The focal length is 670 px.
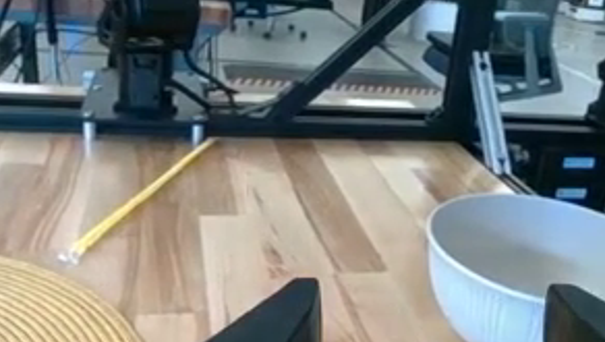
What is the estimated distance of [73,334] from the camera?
394mm

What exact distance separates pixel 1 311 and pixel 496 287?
0.287 metres

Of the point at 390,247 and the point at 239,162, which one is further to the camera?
the point at 239,162

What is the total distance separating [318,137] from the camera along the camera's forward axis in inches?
29.42

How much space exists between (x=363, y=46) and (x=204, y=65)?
0.593ft

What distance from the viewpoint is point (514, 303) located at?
32.5 centimetres

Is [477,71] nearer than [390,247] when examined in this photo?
No

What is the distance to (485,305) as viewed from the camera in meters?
0.337

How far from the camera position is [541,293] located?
414mm

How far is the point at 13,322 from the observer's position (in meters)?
0.403

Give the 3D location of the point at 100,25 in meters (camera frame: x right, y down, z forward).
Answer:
(-0.199, -0.145, 0.711)

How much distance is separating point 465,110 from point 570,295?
26.57 inches

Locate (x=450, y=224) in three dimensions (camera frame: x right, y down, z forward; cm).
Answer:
(9.3, 3.4, 40.9)

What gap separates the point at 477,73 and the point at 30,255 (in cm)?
48.1

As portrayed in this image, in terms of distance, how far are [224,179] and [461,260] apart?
27.9cm

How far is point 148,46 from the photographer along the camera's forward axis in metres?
0.704

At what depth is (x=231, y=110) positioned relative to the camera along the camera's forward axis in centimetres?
72.6

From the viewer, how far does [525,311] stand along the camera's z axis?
1.065 feet

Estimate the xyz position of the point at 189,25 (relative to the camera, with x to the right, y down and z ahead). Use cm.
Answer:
(-11.0, -14.5, 70.2)

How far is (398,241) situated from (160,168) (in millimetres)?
239
